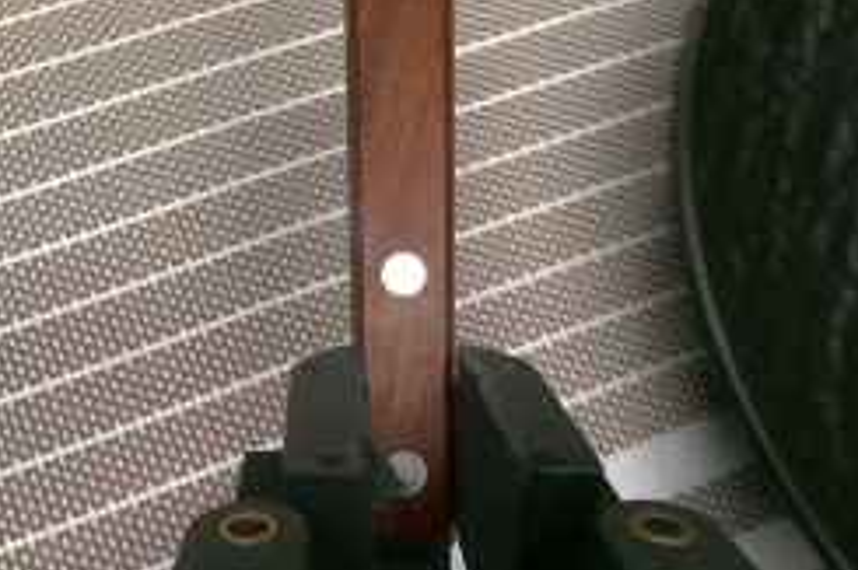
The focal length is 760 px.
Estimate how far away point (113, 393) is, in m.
0.14
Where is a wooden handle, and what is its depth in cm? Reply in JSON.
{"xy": [407, 211], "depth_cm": 9.6}
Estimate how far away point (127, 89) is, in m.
0.15
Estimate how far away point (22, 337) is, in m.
0.14
